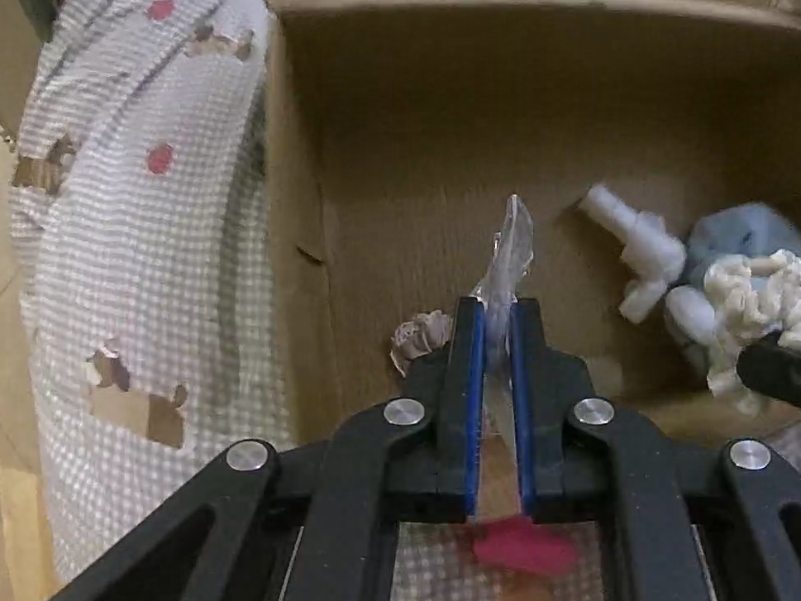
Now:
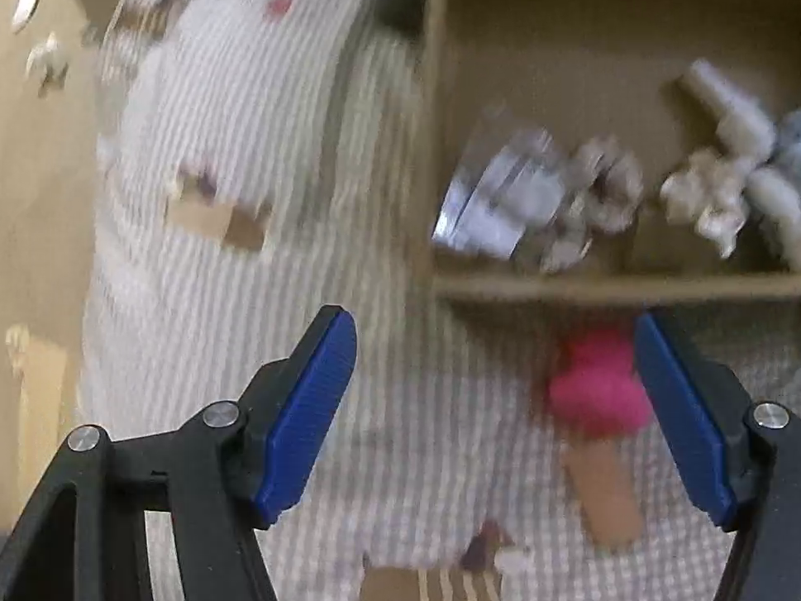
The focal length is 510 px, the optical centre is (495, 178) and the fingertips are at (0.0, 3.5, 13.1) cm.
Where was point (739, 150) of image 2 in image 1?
[646, 275]
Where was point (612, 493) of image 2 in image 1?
out of view
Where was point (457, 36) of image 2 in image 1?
[333, 197]
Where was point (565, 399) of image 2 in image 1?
[490, 554]
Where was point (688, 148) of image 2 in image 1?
[594, 277]
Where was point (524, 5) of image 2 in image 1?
[401, 149]
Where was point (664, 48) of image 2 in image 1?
[559, 170]
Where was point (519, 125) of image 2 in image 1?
[409, 290]
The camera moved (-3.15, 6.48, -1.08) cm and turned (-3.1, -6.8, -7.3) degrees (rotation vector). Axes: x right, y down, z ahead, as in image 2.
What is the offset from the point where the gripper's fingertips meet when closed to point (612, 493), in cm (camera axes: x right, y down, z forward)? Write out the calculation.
Same point in image 1: out of view, so can't triangulate
Depth by eye ≈ 19.4 cm
Right of the camera ≈ 5.3 cm
Down from the camera ≈ 14.2 cm
Offset = (right, down, depth) − fingertips = (5.3, 14.2, 19.4) − (0.0, 3.5, 13.1) = (5.3, 10.7, 6.3) cm
Would the fingertips close on that exact spot? no
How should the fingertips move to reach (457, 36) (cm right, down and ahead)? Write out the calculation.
Same point in image 1: (333, 197)
Lens distortion: small
Corrected for the turn = (333, 197) rotated by (3.1, 6.8, 7.3) degrees = (398, 153)
Shift in y = 153 − 36 = 117 px
Pixels from centre = 153 − 178 = -25 px
Depth = (focal length × move down − pixels from centre × move ahead) / shift = (510 × 6.48 − (-25) × (-1.08)) / 117 = (3304.8 − 27) / 117 = 3277.8 / 117 = 28.0 cm
Right of the camera ≈ -2.1 cm
Down from the camera ≈ -8.0 cm
Offset = (right, down, depth) − fingertips = (-2.1, -8.0, 28.0) − (0.0, 3.5, 13.1) = (-2.1, -11.5, 14.9) cm
Would the fingertips close on that exact spot? no
